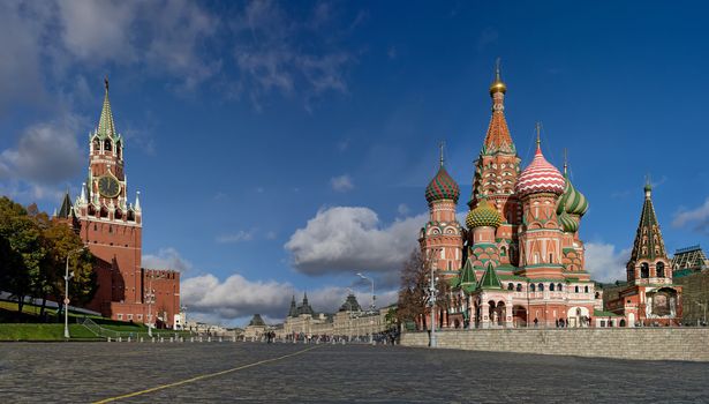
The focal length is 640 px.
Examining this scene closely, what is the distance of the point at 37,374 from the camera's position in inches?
589

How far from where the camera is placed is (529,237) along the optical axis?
259 feet

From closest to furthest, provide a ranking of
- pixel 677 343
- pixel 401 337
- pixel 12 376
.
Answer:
pixel 12 376, pixel 677 343, pixel 401 337

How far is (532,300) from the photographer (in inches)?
3014

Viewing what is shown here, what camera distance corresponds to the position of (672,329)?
133 ft

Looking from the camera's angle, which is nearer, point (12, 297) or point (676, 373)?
point (676, 373)

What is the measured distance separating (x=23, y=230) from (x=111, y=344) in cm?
2017

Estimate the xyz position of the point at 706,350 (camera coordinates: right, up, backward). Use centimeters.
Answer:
(2120, -893, -3872)

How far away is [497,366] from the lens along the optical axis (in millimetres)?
22516

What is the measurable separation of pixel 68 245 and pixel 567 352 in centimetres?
5450

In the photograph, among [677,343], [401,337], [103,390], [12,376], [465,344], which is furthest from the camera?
[401,337]

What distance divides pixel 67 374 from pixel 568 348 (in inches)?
1442

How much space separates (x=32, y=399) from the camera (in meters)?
9.89

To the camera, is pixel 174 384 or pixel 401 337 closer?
pixel 174 384

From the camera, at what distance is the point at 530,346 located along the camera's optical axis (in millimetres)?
45969

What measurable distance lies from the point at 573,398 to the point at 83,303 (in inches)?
3041

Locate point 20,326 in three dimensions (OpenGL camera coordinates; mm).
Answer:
(-26225, -9721, -50375)

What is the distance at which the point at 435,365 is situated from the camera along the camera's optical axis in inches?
882

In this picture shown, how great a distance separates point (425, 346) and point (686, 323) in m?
20.8

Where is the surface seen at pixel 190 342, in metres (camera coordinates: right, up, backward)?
(-16.43, -14.05, -64.44)

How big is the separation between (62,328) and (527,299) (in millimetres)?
50612

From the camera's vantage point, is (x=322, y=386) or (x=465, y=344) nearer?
(x=322, y=386)

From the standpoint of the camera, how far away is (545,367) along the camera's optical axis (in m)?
22.3
